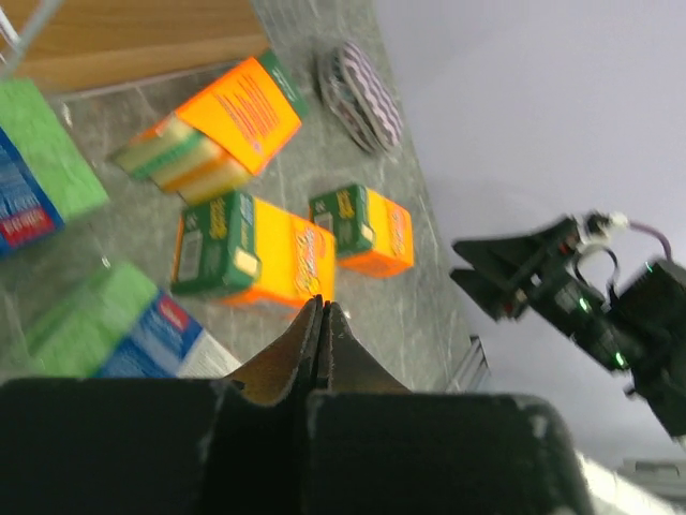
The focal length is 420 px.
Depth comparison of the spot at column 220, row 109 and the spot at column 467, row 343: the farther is the spot at column 467, row 343.
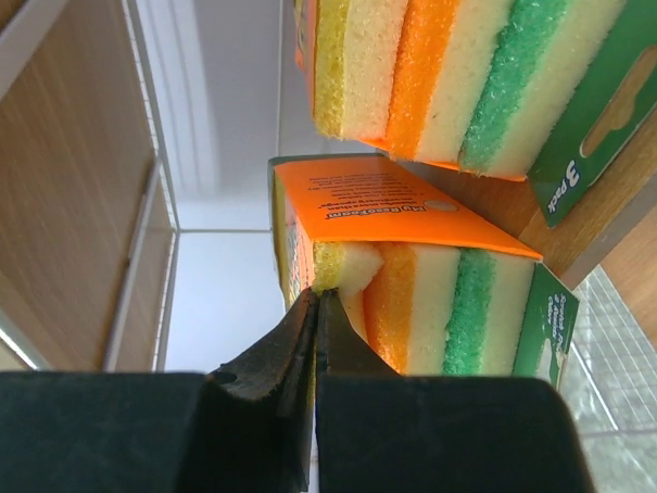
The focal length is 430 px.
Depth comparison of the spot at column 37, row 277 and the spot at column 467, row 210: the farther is the spot at column 467, row 210.
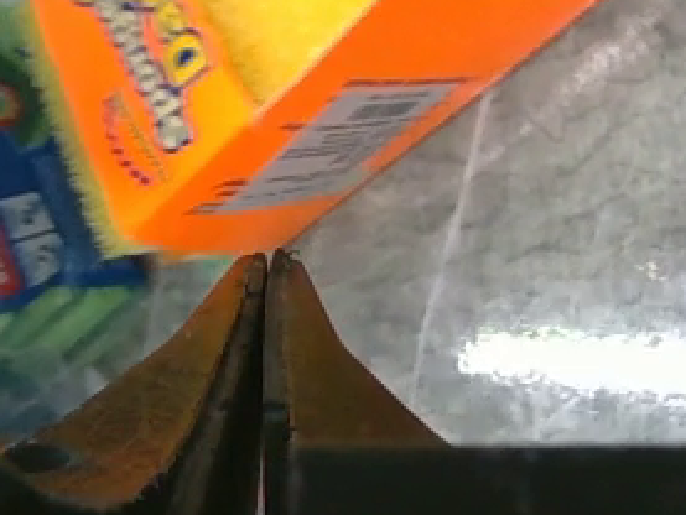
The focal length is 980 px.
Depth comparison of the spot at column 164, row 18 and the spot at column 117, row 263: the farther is the spot at column 117, row 263.
